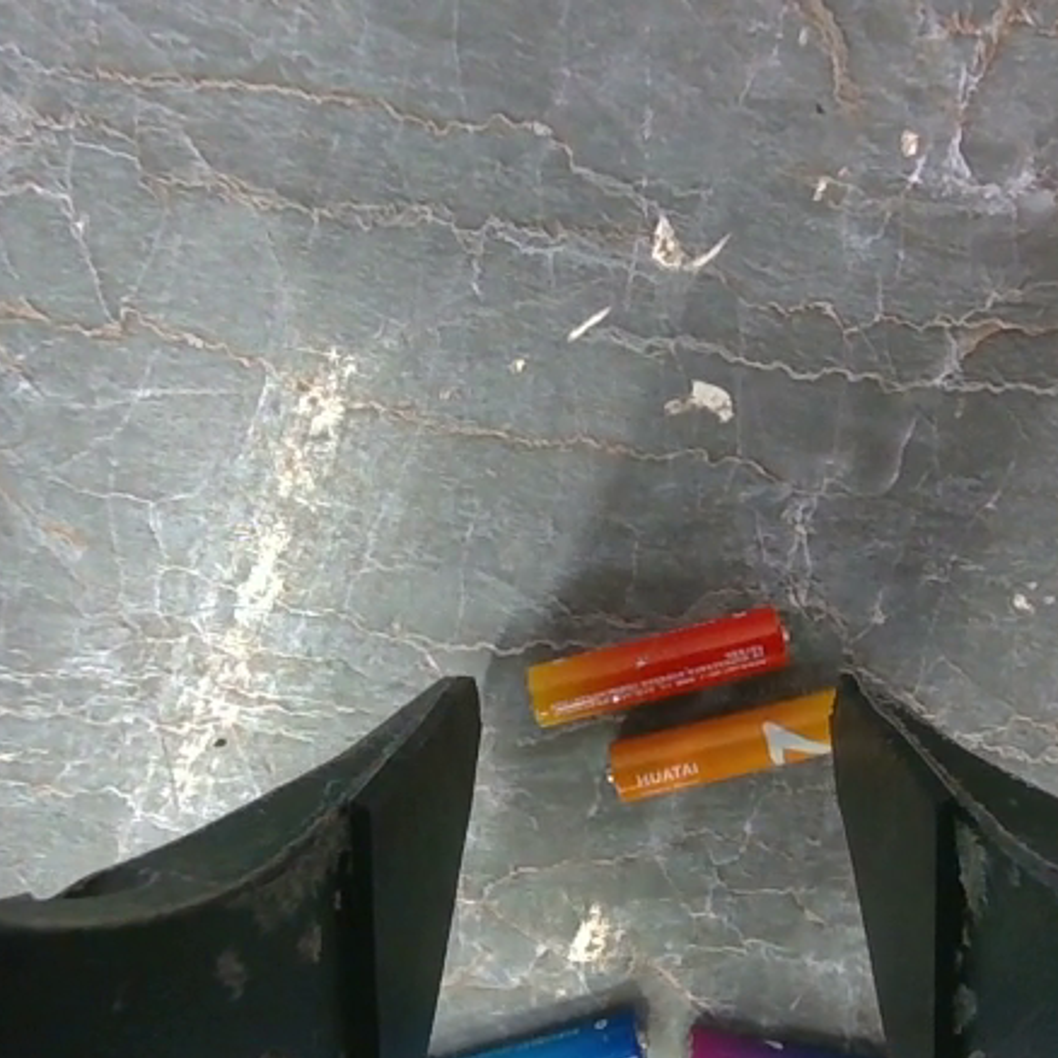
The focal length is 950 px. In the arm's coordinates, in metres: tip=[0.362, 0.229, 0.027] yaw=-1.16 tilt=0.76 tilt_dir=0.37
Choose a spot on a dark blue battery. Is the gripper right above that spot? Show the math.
Dark blue battery: pixel (590, 1051)
Spot straight below the gripper: (649, 690)
Gap right in the picture ≈ -0.011 m
Gap up in the picture ≈ -0.066 m
Picture right, in the arm's axes = (cos(yaw), sin(yaw)) = (cos(-1.16), sin(-1.16)) = (0.399, -0.917)
Picture up, in the arm's axes = (-sin(yaw), cos(yaw)) = (0.917, 0.399)
Move = gap right * picture right + gap up * picture up = -0.011 * (0.399, -0.917) + (-0.066) * (0.917, 0.399) = (-0.065, -0.016) m
Target = tip + move = (0.362, 0.229) + (-0.065, -0.016) = (0.297, 0.213) m
Distance to move = sqrt((-0.065)^2 + (-0.016)^2) = 0.067 m
Lined up (within 0.02 m)? 0.067 >= 0.02, so no
